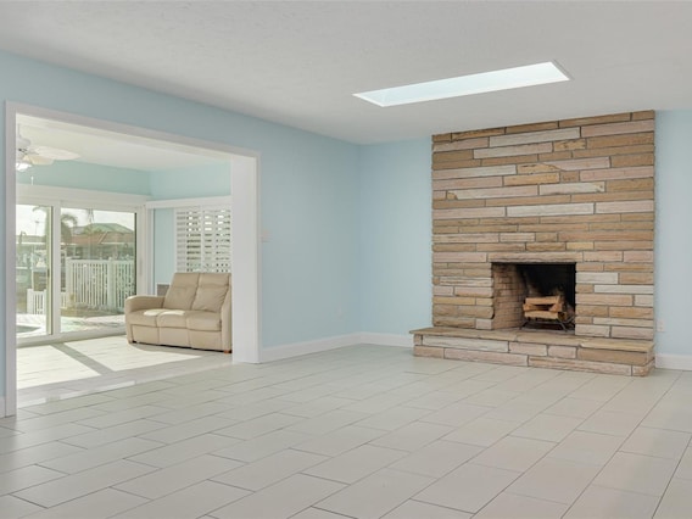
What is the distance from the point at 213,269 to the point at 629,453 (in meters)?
7.06

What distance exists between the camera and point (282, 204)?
6.82 m

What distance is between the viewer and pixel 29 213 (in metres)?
8.41

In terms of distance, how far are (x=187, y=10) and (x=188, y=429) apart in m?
2.51

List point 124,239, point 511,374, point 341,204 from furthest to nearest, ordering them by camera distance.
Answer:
point 124,239, point 341,204, point 511,374

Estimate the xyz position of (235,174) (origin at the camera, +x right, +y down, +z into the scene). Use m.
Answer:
(-1.14, -0.88, 6.56)

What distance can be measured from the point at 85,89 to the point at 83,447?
2.71 metres

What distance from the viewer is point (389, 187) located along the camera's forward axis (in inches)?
307

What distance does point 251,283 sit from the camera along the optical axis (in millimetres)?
6470

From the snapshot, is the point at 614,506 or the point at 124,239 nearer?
the point at 614,506

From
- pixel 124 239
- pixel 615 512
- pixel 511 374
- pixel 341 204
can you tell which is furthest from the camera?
pixel 124 239

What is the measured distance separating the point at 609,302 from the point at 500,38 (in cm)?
327

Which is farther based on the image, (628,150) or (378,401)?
(628,150)

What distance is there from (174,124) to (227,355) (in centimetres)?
271

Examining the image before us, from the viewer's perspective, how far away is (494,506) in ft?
8.74

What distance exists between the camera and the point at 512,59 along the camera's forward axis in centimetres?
449

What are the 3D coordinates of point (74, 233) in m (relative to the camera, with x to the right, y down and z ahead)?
(-3.83, -0.37, 8.99)

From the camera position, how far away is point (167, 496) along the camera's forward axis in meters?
2.82

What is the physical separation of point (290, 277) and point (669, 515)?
486cm

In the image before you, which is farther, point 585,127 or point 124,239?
point 124,239

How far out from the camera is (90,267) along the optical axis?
9237 millimetres

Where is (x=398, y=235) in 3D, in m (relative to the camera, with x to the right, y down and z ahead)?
(0.65, -0.29, 7.73)

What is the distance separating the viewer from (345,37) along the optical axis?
403 cm
